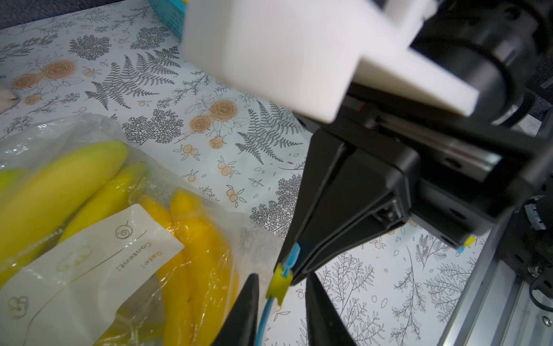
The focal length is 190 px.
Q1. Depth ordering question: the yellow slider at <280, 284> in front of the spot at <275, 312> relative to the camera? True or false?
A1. True

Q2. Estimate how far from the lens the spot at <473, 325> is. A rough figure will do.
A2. 22cm

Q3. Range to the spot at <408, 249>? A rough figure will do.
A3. 24cm

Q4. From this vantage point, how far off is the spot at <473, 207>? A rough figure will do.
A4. 8cm

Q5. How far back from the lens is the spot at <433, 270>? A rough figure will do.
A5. 24cm

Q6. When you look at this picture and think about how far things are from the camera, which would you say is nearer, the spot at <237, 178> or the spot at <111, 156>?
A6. The spot at <111, 156>

